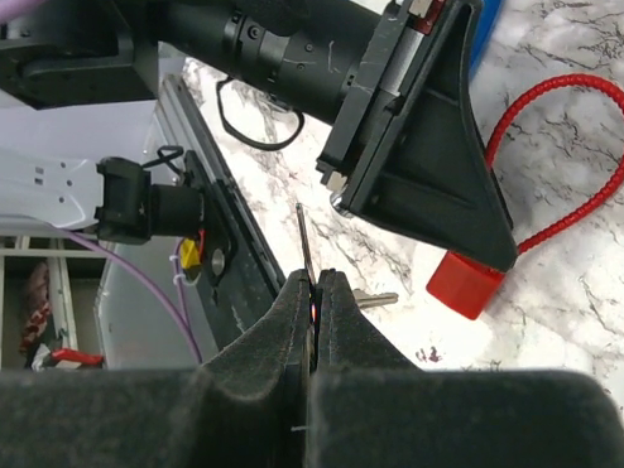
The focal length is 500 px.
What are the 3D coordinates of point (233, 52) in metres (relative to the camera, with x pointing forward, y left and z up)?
(0.220, 0.035, 0.081)

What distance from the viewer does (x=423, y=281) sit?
32.2 cm

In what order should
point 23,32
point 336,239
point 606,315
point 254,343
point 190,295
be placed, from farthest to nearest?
point 190,295
point 336,239
point 606,315
point 23,32
point 254,343

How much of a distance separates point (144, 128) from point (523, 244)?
73.4 centimetres

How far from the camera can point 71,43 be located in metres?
0.21

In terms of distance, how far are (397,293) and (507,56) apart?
0.549ft

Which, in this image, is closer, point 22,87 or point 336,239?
point 22,87

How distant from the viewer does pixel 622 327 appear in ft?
0.72

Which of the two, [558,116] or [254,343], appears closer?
[254,343]

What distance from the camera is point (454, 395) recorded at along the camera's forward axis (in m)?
0.03

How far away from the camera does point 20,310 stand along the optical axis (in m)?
2.81

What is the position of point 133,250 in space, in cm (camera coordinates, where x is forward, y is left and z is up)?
(88.3, 31.0, -2.8)

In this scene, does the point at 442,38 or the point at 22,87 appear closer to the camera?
the point at 442,38

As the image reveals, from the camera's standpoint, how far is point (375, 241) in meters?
0.36

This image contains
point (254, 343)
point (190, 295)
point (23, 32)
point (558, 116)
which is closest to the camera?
point (254, 343)

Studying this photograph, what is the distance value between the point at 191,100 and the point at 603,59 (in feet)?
1.89

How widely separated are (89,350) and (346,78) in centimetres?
277.8

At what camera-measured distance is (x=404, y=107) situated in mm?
193

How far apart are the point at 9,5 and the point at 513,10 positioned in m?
0.25

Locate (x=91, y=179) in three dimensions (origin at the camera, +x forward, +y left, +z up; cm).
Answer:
(52.1, 22.6, 5.6)

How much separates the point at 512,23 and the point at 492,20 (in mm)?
13

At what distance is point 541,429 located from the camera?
3.2 cm

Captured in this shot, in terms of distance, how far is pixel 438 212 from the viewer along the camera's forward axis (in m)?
0.22
